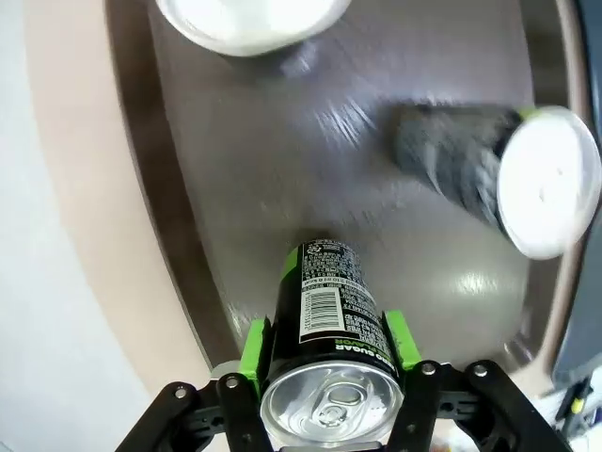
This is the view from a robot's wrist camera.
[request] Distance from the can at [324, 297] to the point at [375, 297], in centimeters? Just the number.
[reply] 10.8
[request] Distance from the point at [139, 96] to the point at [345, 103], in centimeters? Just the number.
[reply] 12.2
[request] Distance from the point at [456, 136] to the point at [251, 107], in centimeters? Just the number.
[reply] 11.9
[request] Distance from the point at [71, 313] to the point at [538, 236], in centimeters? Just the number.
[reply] 32.8
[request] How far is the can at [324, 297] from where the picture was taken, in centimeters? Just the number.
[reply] 14.6
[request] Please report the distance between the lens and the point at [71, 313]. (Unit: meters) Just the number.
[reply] 0.246
